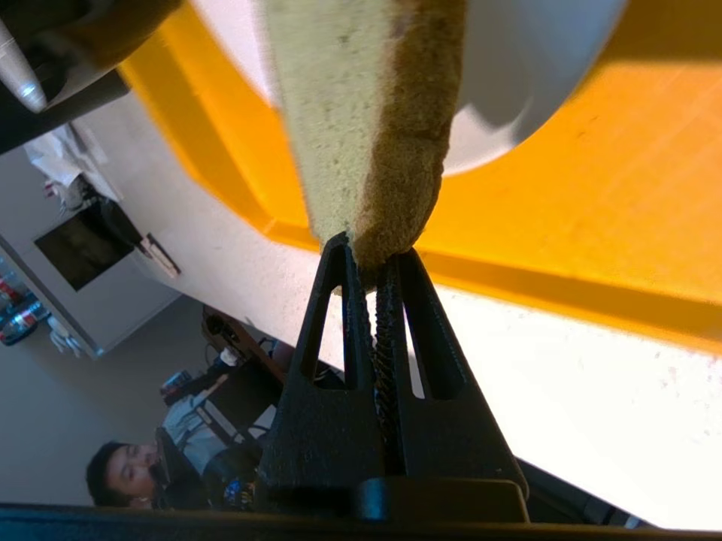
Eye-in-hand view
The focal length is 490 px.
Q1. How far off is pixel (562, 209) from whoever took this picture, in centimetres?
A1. 17.3 centimetres

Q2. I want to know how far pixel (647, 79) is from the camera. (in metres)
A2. 0.129 metres

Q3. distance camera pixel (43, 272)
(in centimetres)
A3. 154.9 centimetres

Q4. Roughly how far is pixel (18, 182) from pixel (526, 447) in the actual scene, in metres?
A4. 1.782 metres

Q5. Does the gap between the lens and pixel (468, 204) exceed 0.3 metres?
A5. nope

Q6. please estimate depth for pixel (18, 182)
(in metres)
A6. 1.524 metres

